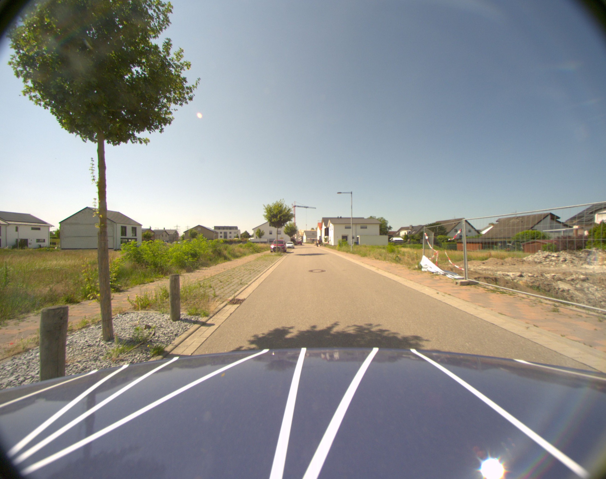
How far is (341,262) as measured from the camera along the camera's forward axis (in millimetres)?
15176

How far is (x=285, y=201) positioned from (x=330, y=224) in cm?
4004

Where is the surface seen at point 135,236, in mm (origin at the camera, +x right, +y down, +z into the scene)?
(-42656, -1394, 53815)

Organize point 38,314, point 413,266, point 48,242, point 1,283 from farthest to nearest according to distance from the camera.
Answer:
point 48,242, point 413,266, point 1,283, point 38,314

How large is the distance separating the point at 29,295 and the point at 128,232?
196 feet

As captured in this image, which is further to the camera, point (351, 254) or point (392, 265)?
point (351, 254)

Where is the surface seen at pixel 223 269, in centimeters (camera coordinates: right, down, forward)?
(-447, 154, 1182)

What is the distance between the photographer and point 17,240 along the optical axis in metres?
50.0

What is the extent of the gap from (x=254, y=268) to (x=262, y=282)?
3.77 m

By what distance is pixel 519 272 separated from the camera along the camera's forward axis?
1039 cm

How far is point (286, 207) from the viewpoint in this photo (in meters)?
23.7

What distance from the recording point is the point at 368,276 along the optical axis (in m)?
9.27

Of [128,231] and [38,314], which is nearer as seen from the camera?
[38,314]

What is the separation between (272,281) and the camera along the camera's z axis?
8842 mm

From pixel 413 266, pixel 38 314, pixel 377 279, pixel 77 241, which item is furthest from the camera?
pixel 77 241

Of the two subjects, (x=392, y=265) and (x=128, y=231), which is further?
(x=128, y=231)

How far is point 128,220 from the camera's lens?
176 feet

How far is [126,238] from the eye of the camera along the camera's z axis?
51.5 meters

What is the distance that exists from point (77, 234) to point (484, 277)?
2779 inches

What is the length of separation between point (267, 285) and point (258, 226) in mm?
69771

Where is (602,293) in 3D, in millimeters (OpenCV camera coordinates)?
(11305, 1963, 8062)

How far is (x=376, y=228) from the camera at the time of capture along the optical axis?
5457 cm

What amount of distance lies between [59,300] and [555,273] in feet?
59.4
